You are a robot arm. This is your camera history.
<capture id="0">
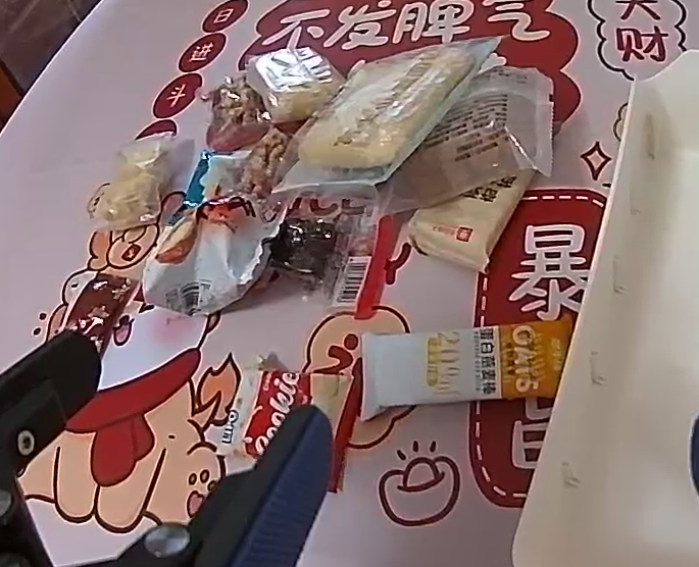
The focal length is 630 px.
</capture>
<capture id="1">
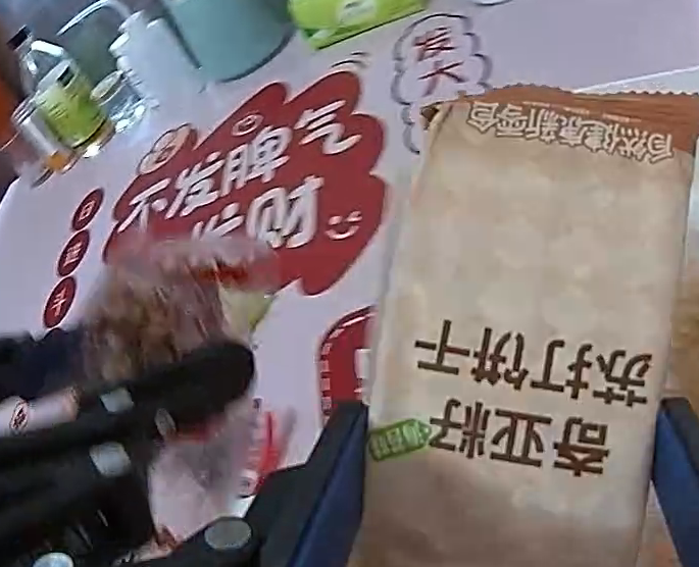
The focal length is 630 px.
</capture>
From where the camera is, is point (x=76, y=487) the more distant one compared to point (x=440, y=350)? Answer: no
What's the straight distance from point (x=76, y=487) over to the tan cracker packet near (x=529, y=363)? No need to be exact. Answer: 3 in
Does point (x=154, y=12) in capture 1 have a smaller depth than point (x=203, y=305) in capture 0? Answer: no
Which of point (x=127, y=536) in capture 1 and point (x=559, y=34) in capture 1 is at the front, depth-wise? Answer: point (x=127, y=536) in capture 1
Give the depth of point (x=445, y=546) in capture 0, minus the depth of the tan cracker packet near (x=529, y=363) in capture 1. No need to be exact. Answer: 8 in
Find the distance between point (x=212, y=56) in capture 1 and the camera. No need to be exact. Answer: 26 in
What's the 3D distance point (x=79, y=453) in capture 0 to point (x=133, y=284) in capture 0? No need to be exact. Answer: 5 in
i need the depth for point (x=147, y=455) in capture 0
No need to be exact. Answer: 15 in
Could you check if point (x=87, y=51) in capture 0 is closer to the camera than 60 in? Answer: yes
